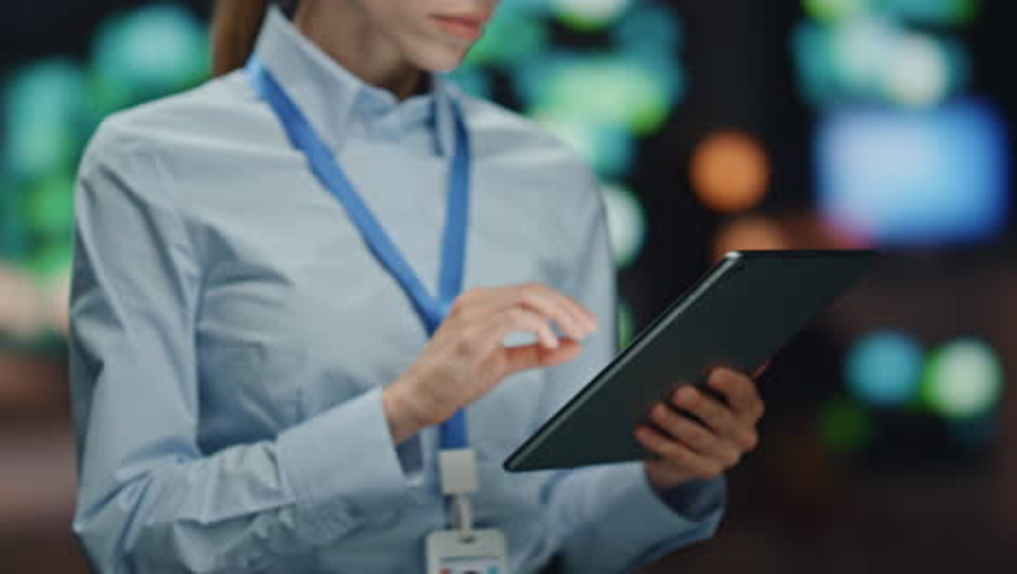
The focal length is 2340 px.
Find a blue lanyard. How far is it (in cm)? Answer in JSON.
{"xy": [372, 227], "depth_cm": 179.9}
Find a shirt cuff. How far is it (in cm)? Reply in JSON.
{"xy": [344, 464], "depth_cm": 169.9}
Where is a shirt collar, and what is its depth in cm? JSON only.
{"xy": [348, 90], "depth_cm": 182.9}
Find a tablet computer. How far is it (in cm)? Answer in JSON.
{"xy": [692, 351], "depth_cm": 167.2}
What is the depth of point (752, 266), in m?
1.610
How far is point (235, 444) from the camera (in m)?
1.774
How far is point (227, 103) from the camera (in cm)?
182.9
